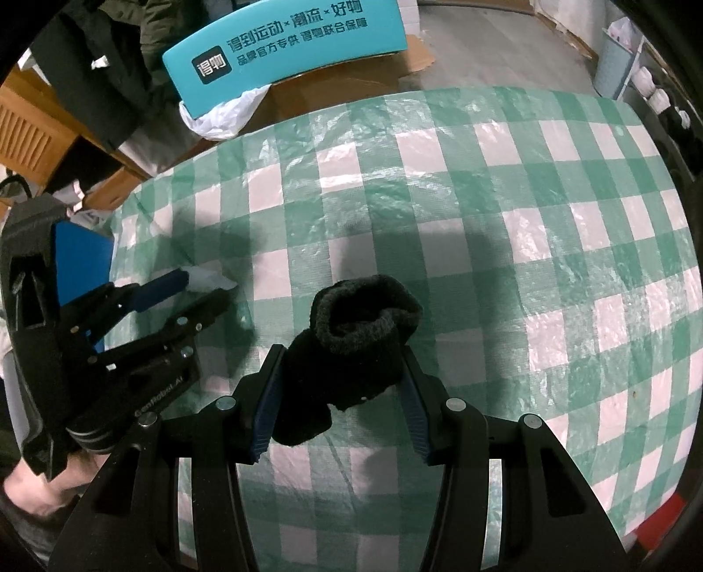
real distance point <273, 330> to point <360, 121>: 16cm
distance camera to point <133, 153>: 49cm
camera-to-point <225, 339> distance: 19cm
